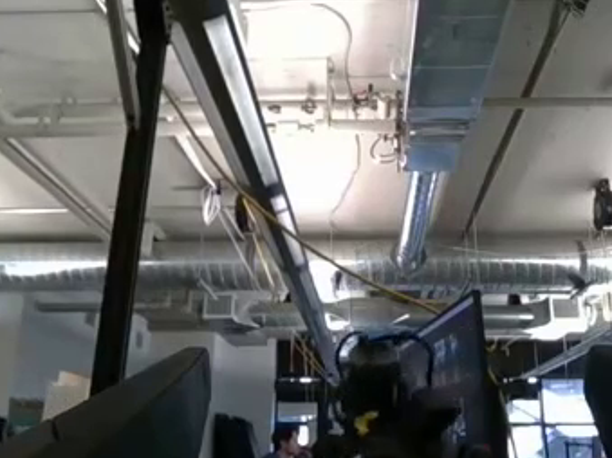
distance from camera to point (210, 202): 3.63 m
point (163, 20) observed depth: 0.98 m
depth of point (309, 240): 4.16 m
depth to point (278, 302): 4.52 m
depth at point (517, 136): 3.03 m
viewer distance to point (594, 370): 0.10 m
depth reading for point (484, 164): 3.28 m
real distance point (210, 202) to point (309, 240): 0.83 m
